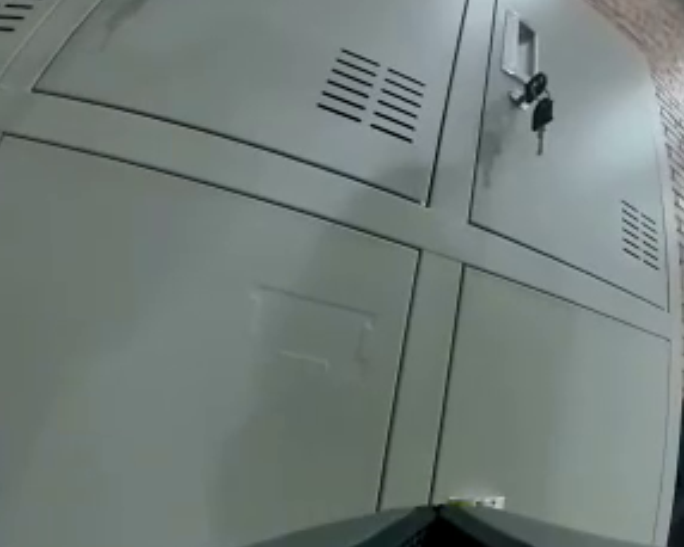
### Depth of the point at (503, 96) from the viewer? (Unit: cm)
Relative to the camera, the point at (503, 96) sits at a depth of 28 cm.

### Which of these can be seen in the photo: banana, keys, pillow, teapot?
Keys

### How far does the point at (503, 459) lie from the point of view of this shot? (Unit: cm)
As far as I can tell, the point at (503, 459) is 19 cm from the camera.

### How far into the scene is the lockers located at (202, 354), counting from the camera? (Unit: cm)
The lockers located at (202, 354) lie at roughly 18 cm from the camera.

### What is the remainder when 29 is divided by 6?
The remainder is 5

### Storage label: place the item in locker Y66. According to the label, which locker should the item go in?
The item should go in locker Y66.

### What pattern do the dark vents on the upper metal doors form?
They form two side-by-side columns of short parallel slits.

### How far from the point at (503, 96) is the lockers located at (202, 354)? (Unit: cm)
The segment joining the lockers located at (202, 354) and the point at (503, 96) has a length of 30 cm.

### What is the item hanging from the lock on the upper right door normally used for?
It is normally used for locking and unlocking the door.

